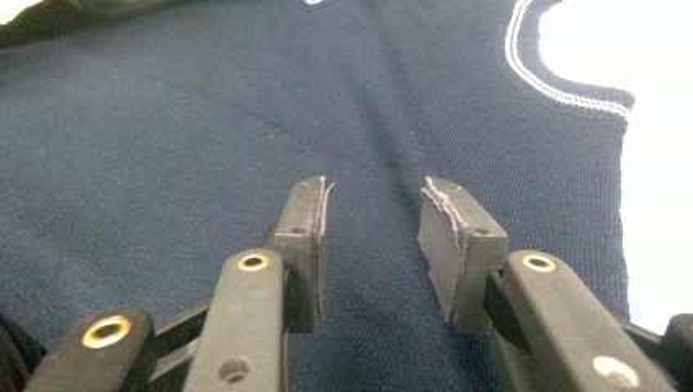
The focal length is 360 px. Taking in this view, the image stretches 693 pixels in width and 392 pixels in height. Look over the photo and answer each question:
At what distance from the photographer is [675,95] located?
0.678 ft

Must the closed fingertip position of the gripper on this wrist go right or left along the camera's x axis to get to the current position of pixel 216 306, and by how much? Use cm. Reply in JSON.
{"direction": "left", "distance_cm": 3.0}

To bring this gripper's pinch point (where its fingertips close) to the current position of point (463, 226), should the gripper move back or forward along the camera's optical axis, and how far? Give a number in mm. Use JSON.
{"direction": "back", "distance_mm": 32}

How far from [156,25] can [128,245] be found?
257mm

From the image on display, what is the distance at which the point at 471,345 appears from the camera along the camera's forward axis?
0.120 m

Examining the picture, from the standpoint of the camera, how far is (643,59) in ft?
0.768

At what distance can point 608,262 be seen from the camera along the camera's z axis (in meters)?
0.137

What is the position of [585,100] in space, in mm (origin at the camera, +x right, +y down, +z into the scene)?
(141, -56, 208)

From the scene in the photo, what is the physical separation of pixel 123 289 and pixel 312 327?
0.102 meters

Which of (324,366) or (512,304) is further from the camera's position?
(324,366)

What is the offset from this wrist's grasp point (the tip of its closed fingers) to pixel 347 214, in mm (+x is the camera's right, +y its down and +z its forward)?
(-8, 2, 49)

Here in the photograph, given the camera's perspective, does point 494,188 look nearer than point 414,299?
No

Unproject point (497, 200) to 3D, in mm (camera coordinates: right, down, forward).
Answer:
(69, 2, 161)

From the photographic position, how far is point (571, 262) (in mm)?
138

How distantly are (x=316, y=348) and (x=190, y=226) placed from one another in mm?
82

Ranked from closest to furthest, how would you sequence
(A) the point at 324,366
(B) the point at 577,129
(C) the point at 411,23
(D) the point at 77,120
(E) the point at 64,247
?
(A) the point at 324,366 < (E) the point at 64,247 < (B) the point at 577,129 < (D) the point at 77,120 < (C) the point at 411,23

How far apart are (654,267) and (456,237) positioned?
0.108 m

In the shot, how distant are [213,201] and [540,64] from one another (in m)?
0.224

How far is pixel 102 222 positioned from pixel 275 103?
11.6 centimetres

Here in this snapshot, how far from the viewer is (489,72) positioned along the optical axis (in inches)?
9.21

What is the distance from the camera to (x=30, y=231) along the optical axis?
0.535ft

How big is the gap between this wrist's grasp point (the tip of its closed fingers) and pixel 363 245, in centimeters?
4.0

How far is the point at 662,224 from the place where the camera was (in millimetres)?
148

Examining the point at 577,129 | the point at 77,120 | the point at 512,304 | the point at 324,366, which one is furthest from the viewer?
the point at 77,120

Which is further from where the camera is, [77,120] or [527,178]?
[77,120]

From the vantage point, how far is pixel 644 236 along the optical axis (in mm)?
145

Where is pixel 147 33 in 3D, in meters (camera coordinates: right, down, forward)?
(-0.175, -0.144, 0.312)
